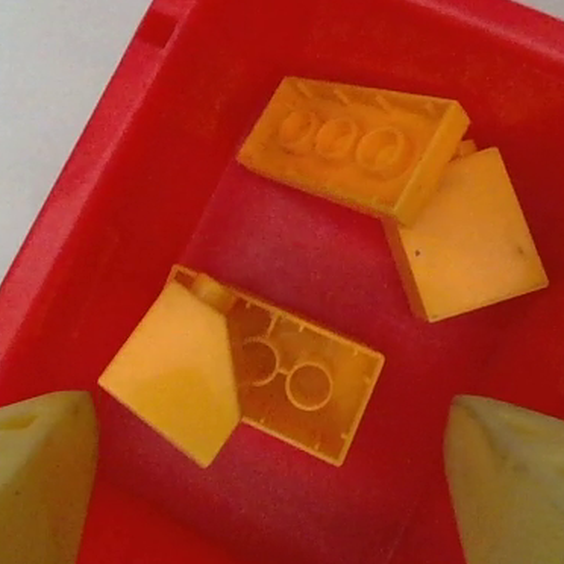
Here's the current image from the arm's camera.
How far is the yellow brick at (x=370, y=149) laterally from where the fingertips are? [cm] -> The left/right gap between the gripper fingers and the yellow brick at (x=370, y=149) measures 2.5 centimeters right.
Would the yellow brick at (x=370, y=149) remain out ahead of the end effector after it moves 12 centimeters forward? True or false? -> false
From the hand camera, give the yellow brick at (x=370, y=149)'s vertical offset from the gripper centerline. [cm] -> The end-effector-frame vertical offset from the gripper line to the yellow brick at (x=370, y=149) comes out to 1.6 centimeters up.
